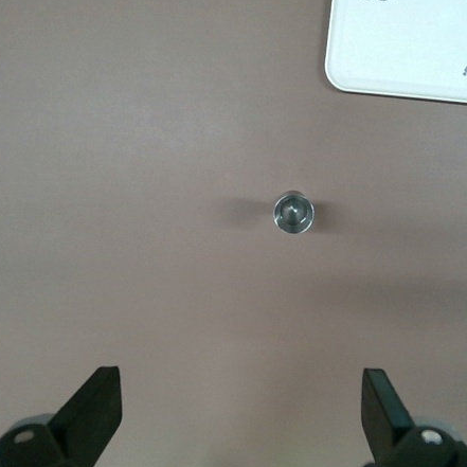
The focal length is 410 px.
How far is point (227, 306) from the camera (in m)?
0.628
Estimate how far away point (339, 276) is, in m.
0.614
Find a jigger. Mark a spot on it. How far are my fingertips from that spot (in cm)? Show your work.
Where the fingertips would meet: at (241, 392), depth ≈ 16.4 cm
Jigger: at (293, 213), depth ≈ 48.3 cm
Forward = object depth - fingertip depth = 48.3 - 16.4 = 31.9 cm
Right of the fingertips ≈ 4.2 cm
Down from the fingertips ≈ -9.0 cm
Distance = √(forward² + right² + down²) = √(31.9² + 4.2² + (-9.0)²) = 33.4 cm
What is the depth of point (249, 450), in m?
0.670
